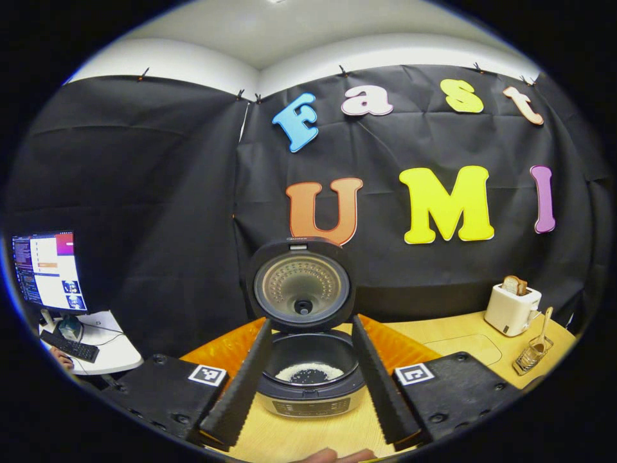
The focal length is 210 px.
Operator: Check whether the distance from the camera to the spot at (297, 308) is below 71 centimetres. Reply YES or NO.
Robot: YES
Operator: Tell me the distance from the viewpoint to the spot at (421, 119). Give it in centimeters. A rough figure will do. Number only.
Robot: 56
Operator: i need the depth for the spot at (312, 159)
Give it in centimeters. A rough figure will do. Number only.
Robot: 78
